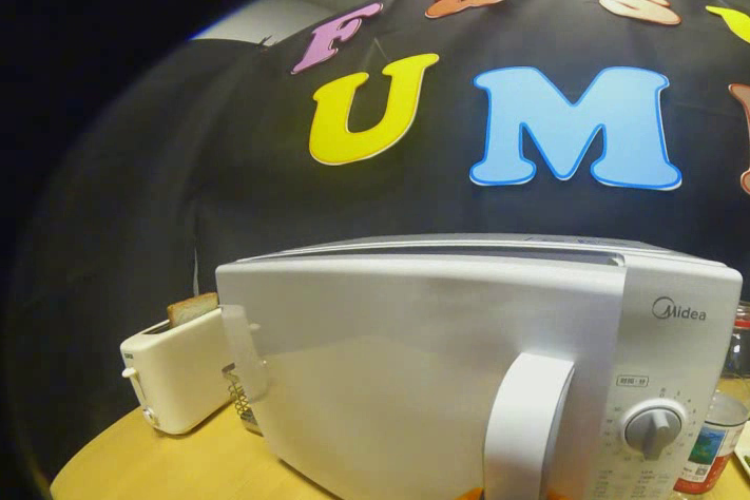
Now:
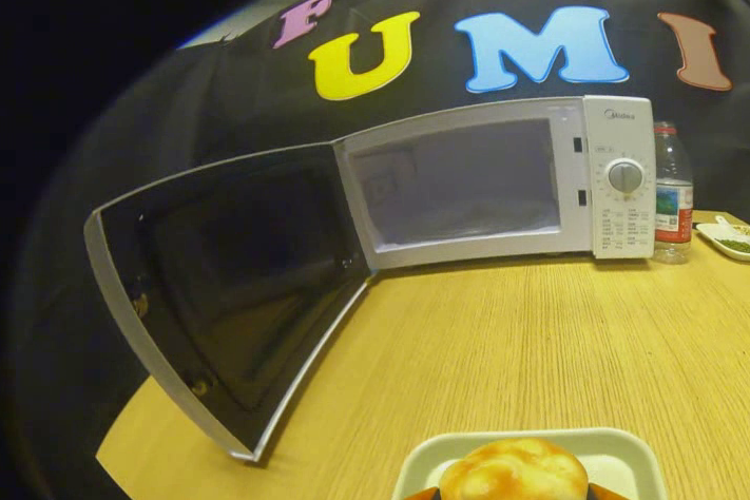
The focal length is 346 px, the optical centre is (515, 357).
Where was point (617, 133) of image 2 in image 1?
[665, 349]
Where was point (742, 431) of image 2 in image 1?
out of view
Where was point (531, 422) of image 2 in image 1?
out of view
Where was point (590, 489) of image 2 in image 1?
out of view
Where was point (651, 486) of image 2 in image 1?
out of view
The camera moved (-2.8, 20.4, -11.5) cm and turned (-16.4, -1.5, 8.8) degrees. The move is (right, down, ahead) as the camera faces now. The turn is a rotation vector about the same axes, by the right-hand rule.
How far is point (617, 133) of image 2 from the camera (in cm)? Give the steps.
Same point in image 1: (665, 349)
Lens distortion: too large to triangulate
Depth by eye ≈ 27.6 cm
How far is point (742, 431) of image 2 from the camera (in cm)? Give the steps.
Same point in image 1: out of view, so can't triangulate
Depth by eye ≈ 18.7 cm
